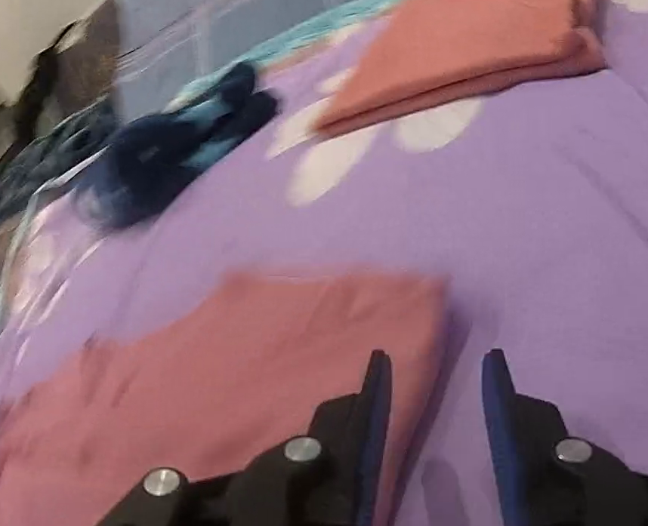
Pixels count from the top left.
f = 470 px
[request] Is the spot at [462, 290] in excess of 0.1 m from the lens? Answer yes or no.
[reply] Yes
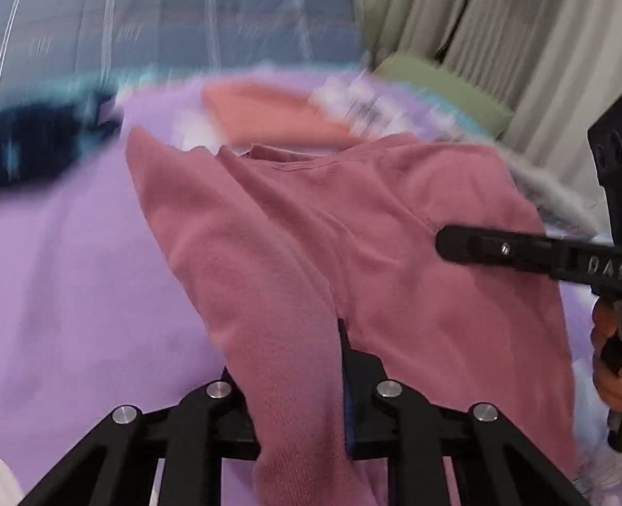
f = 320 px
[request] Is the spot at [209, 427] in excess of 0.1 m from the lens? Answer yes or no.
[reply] No
